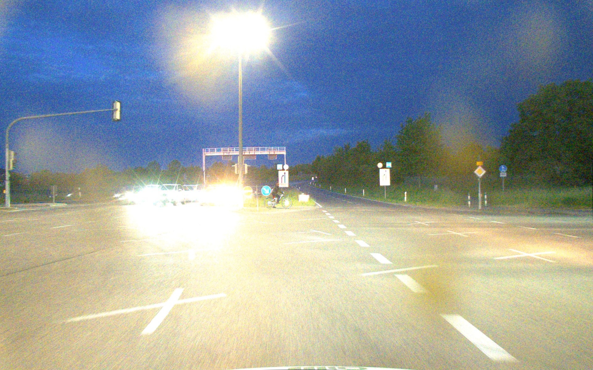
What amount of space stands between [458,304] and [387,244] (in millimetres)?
7095

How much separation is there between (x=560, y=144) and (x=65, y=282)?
169 feet

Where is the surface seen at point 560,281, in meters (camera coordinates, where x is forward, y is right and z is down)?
(8.51, 4.42, 1.62)

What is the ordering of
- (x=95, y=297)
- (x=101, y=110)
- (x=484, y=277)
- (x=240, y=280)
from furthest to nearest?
1. (x=101, y=110)
2. (x=484, y=277)
3. (x=240, y=280)
4. (x=95, y=297)

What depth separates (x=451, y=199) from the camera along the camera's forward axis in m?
40.5

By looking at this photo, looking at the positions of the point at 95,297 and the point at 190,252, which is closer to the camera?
the point at 95,297

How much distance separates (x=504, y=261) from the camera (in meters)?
10.7

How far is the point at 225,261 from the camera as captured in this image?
10343mm

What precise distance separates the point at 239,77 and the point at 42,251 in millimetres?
22890

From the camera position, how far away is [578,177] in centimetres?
4489

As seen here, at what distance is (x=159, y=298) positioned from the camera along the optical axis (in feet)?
22.4

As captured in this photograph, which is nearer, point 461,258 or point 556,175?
point 461,258

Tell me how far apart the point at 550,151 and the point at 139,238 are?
42.0 m

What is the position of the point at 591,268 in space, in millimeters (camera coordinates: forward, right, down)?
(9924, 5769, 1640)

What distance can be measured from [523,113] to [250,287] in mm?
47186

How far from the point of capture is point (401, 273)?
9058mm

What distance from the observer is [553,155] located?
46681mm

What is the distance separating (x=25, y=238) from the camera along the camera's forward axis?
14.7 metres

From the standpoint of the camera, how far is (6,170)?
31.1m

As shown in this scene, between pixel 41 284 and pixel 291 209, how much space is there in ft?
81.3

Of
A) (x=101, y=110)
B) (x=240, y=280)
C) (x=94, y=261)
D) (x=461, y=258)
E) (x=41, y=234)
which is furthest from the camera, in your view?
(x=101, y=110)

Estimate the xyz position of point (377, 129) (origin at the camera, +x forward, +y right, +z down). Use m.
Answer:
(62.64, 9.61, -6.27)
